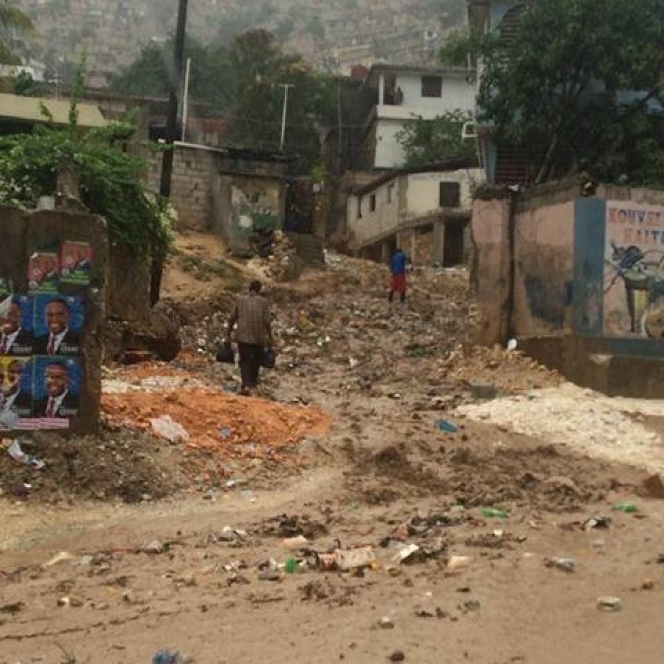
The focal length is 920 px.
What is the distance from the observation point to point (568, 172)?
72.0 feet

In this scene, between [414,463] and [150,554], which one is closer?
[150,554]

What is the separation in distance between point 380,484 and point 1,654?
4090mm

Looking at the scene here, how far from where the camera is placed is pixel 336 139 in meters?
45.4

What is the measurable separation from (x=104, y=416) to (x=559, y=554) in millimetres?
4120

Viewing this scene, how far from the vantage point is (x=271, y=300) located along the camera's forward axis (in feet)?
73.1

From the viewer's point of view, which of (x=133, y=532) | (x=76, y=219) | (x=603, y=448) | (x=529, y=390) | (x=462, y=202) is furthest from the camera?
(x=462, y=202)

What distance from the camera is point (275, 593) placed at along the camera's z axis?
4754 mm

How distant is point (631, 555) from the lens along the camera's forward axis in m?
5.51

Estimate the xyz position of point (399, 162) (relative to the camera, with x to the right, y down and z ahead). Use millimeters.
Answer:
(3176, -7920, 43031)

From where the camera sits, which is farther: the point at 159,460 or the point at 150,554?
the point at 159,460

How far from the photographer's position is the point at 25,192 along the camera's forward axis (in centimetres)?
1138

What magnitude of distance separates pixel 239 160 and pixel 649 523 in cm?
2312

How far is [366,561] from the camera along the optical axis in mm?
5207

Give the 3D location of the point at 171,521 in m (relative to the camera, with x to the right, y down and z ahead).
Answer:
(-1.15, 1.35, 6.54)

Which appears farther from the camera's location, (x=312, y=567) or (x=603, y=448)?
(x=603, y=448)

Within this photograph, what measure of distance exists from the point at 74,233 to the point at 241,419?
2.49m

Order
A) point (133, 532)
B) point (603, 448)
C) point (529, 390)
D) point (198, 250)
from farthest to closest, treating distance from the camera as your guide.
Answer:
point (198, 250), point (529, 390), point (603, 448), point (133, 532)

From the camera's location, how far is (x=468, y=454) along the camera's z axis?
8727 mm

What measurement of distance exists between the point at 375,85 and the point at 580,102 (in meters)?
23.2

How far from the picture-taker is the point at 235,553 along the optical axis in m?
5.68

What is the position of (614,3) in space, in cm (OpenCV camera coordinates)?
(600, -699, 1952)

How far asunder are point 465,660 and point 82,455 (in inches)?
164
